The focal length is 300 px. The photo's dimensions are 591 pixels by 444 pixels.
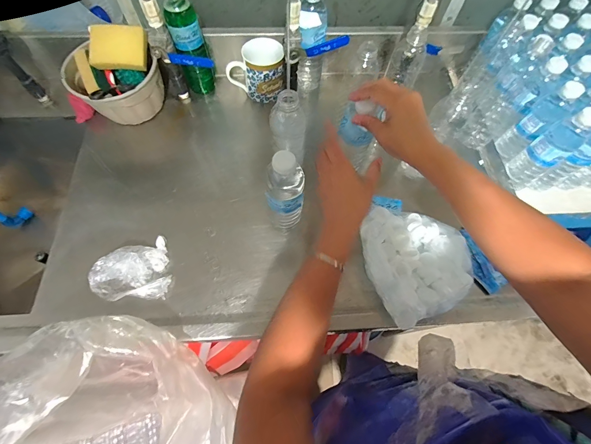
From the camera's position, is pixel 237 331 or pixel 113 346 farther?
pixel 237 331

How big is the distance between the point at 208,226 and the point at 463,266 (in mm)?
454

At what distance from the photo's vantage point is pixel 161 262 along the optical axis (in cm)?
52.7

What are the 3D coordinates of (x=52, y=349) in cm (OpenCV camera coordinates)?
(-33.8, 17.7, 41.2)

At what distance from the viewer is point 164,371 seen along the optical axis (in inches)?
16.33

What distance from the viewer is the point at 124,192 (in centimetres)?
61.4

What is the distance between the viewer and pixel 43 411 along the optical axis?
42.3 centimetres

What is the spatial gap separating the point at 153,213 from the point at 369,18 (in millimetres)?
693

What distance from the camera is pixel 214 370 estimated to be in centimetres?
77.2

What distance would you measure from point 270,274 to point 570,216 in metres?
0.682

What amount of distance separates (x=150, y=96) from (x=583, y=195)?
1.006 metres

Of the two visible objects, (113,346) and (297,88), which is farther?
(297,88)

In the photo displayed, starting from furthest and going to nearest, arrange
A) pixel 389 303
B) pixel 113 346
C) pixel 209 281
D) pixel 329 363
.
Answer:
1. pixel 329 363
2. pixel 209 281
3. pixel 389 303
4. pixel 113 346

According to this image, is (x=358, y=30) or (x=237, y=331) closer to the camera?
(x=237, y=331)

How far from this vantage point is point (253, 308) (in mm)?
507

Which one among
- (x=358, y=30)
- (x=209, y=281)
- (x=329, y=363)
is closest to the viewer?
(x=209, y=281)

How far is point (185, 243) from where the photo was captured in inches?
21.55

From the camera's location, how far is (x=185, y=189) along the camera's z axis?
64.7cm

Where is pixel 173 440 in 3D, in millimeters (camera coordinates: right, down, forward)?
(-180, 323, 439)

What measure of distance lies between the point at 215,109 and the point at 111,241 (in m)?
0.406

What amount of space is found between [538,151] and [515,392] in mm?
501

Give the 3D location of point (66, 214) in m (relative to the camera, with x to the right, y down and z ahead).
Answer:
(-0.437, -0.015, 0.564)

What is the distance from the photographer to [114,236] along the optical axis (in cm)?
55.7
